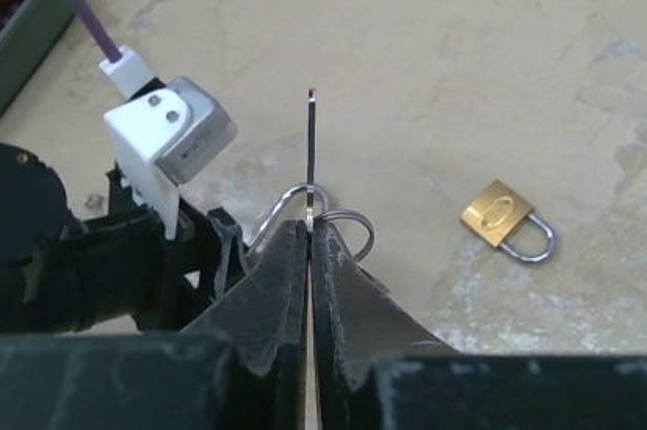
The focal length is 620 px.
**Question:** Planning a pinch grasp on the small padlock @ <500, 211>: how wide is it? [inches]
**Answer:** 1.4 inches.

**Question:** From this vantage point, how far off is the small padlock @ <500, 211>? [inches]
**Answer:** 15.5 inches.

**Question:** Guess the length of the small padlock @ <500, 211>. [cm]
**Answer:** 5.7 centimeters.

